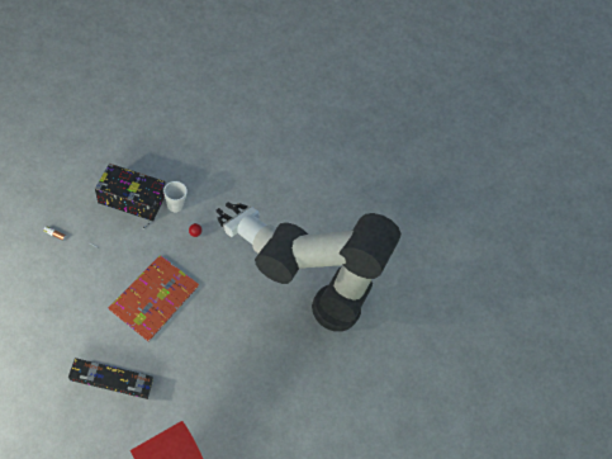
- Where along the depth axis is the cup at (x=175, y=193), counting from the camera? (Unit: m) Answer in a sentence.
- The distance between the lens and the cup at (x=175, y=193) is 1.52m.
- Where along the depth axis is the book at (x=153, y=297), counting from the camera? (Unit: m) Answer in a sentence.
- The distance between the lens and the book at (x=153, y=297) is 1.36m.
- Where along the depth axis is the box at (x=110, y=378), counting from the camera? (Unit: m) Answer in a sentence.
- The distance between the lens and the box at (x=110, y=378) is 1.20m.
